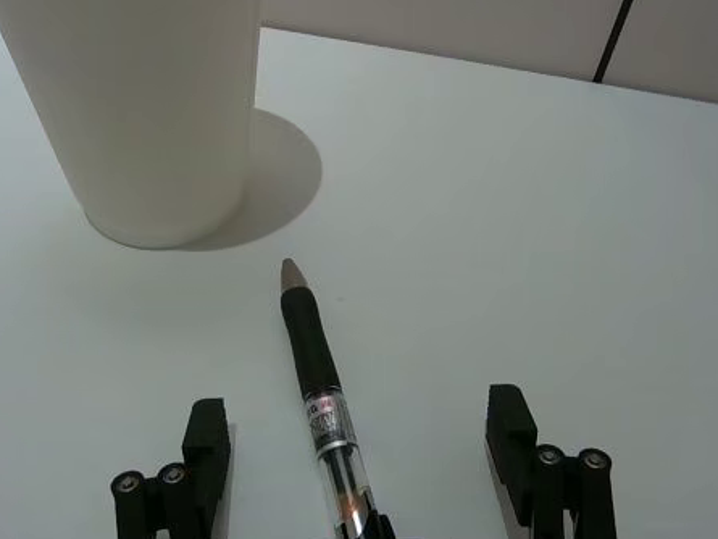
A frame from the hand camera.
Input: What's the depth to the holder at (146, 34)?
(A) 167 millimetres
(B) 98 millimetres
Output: (A)
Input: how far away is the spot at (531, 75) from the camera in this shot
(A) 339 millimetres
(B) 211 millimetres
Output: (A)
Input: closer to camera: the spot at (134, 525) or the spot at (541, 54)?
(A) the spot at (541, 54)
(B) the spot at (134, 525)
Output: (B)
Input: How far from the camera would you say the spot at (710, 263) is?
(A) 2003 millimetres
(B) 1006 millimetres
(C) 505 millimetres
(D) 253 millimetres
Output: (D)
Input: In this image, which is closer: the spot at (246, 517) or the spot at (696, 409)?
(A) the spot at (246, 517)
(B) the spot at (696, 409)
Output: (A)
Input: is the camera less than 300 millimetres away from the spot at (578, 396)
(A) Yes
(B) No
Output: (A)
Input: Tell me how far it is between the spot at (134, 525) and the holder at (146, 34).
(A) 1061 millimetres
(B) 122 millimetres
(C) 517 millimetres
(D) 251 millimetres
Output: (B)
